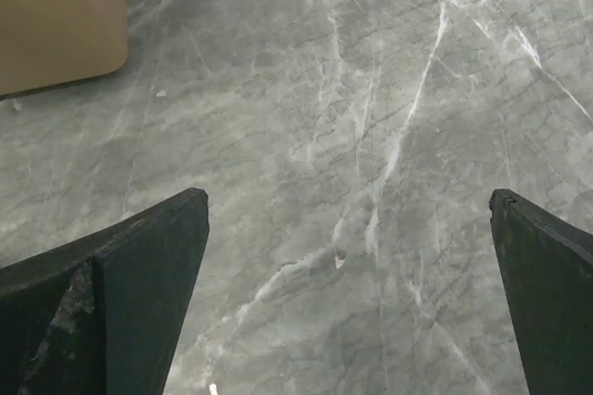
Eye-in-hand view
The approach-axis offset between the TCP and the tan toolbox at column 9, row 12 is 0.093m.
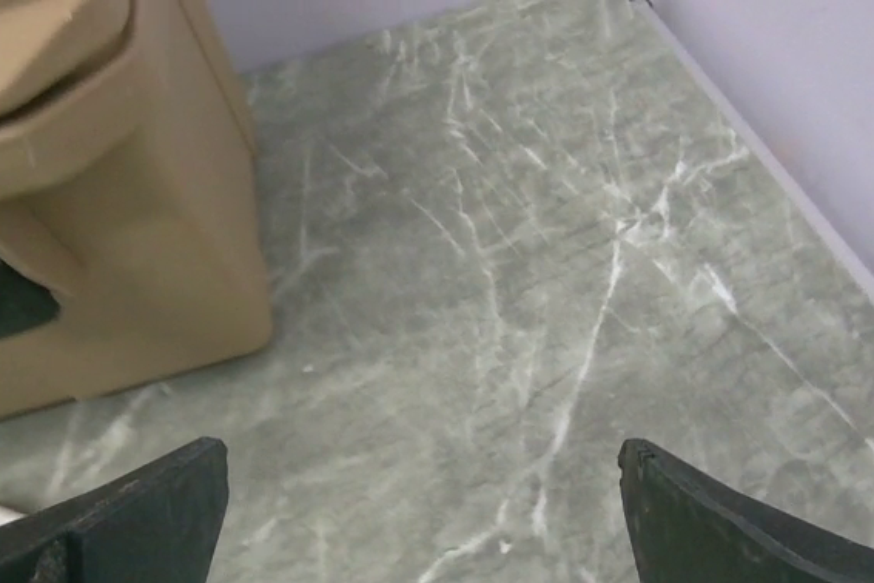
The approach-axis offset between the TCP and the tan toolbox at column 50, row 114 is 0.096m.
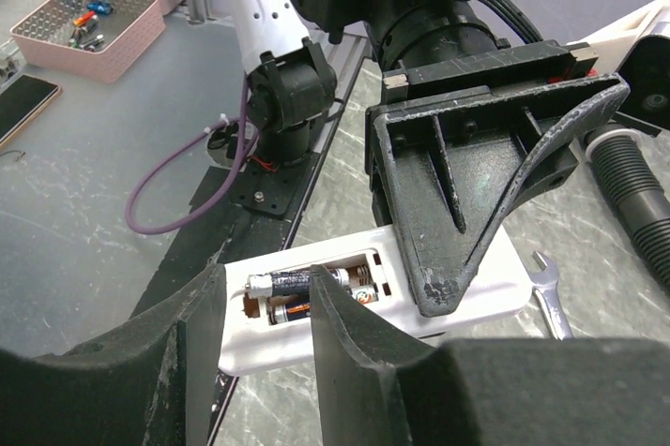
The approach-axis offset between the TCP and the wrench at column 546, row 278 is 0.150m.
